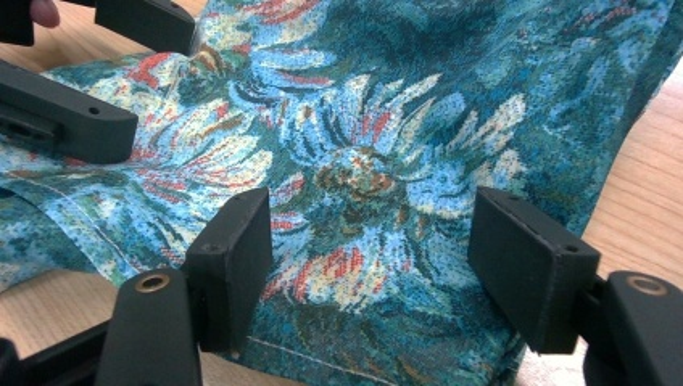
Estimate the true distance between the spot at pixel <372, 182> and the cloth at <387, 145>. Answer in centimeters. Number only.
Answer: 1.9
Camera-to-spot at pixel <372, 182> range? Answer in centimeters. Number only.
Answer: 11.8
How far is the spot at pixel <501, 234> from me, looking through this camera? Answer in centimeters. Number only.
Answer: 7.4
